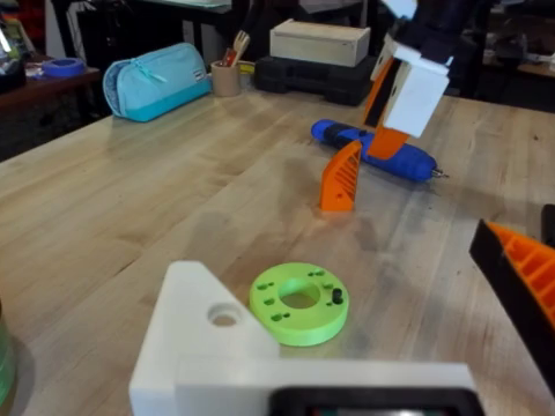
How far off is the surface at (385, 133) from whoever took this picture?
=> 0.362 metres
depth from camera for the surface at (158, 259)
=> 0.434 metres
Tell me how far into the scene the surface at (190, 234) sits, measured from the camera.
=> 0.469 metres
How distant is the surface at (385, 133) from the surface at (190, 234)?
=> 0.237 metres
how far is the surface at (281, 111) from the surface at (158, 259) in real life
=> 0.438 metres
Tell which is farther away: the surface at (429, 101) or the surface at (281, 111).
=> The surface at (281, 111)
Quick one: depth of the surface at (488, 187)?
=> 0.571 metres
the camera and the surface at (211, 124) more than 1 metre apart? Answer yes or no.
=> No
